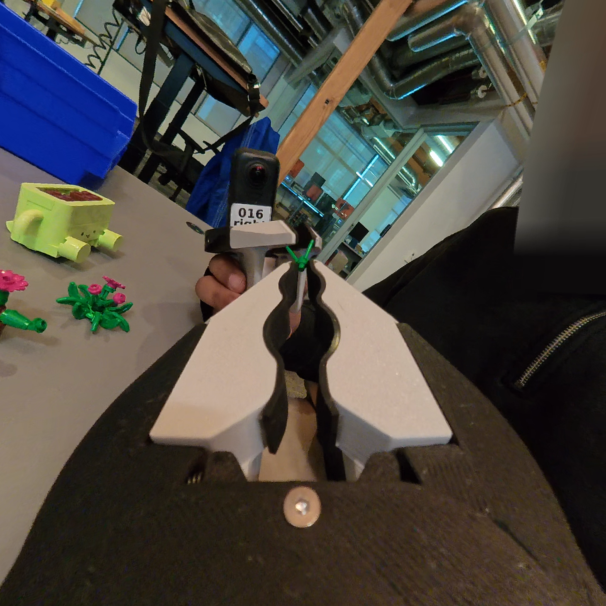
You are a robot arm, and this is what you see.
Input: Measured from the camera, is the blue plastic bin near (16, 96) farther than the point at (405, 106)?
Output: No
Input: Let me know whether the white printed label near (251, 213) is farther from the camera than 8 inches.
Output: Yes
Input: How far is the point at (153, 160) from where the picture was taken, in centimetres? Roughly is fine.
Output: Looks like 236 centimetres.
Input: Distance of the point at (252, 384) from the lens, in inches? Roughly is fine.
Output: I'd say 3 inches.
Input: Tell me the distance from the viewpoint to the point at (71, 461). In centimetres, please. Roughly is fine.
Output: Roughly 6 centimetres from the viewpoint.
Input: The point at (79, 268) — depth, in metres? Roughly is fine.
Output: Around 0.25 metres.
